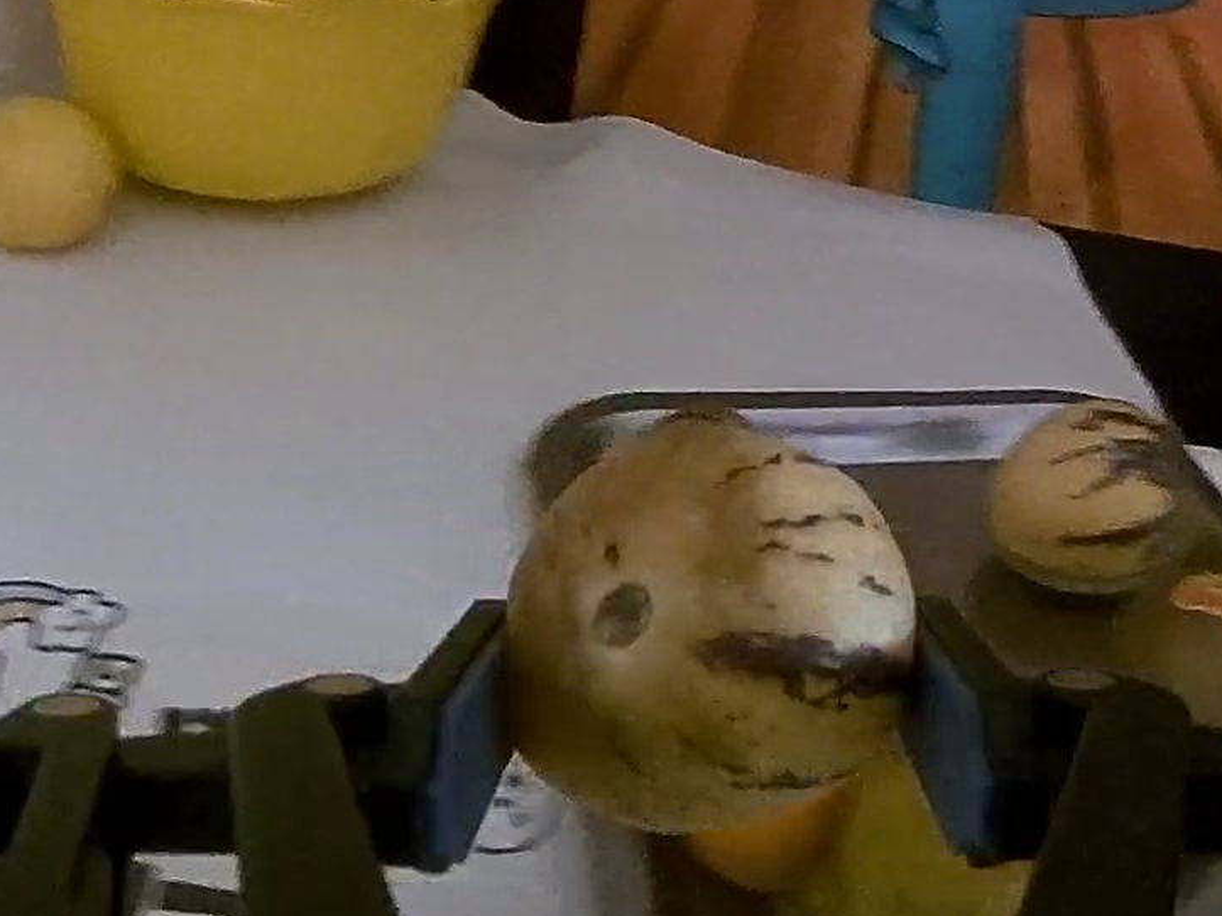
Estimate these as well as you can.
Which way should the camera turn, left or right, for the yellowish fruit at 43,171 to still be visible after whatever is at the centre of the current view has left the frame?
left
For which would a laser rangefinder at the camera measure a shorter light flight time: the yellowish fruit at 43,171 or the tan fruit at 710,605?
the tan fruit
If a printed copy of the photo were rotated by 180 degrees twice, where would the yellowish fruit at 43,171 be, left or right?
left
Suppose a robot drags the yellow scalloped bowl at 316,95 a little to the left. Relative to the image, is that toward the centre or away from the centre?
away from the centre
Scanning upward from the bottom edge of the image, which of the yellowish fruit at 43,171 or the tan fruit at 710,605 do you hit first?
the tan fruit
If the tan fruit at 710,605 and the yellowish fruit at 43,171 swapped places, would the tan fruit at 710,605 end up closer to the camera than it is now?
no
